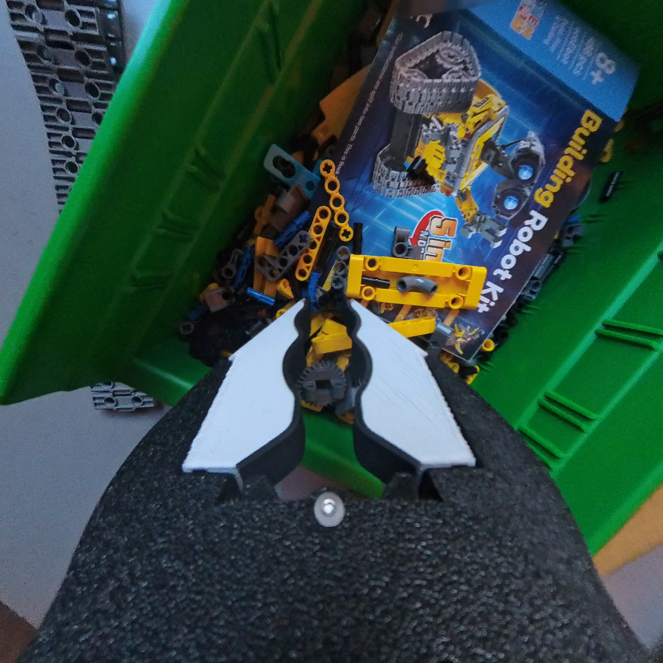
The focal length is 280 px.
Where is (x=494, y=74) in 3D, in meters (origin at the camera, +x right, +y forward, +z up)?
(0.080, 0.137, 0.127)

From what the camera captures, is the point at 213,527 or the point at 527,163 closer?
the point at 213,527

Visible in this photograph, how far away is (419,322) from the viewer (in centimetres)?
15.6

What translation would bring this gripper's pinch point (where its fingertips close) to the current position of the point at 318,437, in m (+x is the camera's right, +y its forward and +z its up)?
(-0.007, 0.005, -0.074)

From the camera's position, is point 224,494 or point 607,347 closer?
point 224,494

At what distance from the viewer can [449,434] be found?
70 mm

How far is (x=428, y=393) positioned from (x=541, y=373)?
12.0 centimetres

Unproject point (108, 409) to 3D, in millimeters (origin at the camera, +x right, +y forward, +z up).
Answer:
(-148, 185, -52)

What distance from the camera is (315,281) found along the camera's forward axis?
153 millimetres

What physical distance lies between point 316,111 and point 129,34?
10.0 centimetres

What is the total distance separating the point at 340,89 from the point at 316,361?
143 millimetres

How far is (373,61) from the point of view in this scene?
0.131m

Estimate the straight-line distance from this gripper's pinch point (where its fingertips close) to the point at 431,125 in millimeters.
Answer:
103

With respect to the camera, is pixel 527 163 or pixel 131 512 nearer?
pixel 131 512

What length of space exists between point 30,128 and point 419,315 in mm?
232

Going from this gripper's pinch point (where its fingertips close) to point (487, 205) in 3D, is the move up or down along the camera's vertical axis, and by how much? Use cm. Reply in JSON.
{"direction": "up", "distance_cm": 5.3}

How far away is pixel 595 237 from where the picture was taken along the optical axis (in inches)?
6.78

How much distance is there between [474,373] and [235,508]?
0.603ft

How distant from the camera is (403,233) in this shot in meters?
0.144

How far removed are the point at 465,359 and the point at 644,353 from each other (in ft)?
0.246

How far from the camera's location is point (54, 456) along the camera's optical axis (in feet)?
0.616

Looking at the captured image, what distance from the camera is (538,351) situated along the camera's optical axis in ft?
0.551

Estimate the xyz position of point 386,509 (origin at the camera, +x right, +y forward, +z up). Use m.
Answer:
(0.010, 0.052, -0.033)

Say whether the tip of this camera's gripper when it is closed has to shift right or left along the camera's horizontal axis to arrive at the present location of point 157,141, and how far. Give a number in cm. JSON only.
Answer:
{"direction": "left", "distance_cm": 4.7}

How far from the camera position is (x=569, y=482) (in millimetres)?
126
